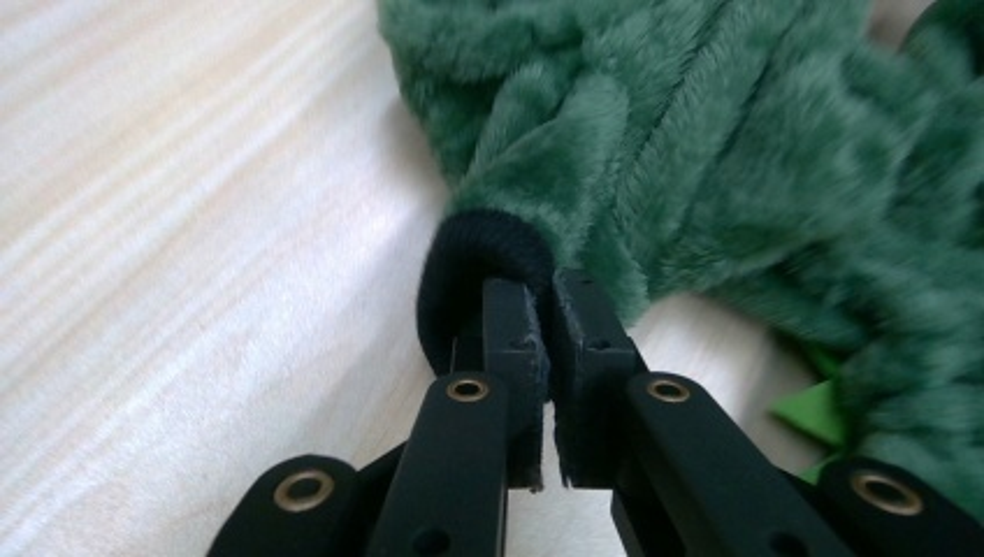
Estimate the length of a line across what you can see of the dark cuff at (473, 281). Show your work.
Actual span ~ 2.8 cm
Edges: (418, 311), (545, 243)
Apparent span = sqrt((545 - 418)**2 + (311 - 243)**2) = 144 px
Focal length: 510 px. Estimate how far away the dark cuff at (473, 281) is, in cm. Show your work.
Depth = focal length * actual span / apparent span = 510 * 2.8 / 144 = 9.9 cm
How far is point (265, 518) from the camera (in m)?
0.05
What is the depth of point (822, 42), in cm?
10.7
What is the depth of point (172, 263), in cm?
12.4
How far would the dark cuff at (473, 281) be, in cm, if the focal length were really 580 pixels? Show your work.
Depth = focal length * actual span / apparent span = 580 * 2.8 / 144 = 11.3 cm
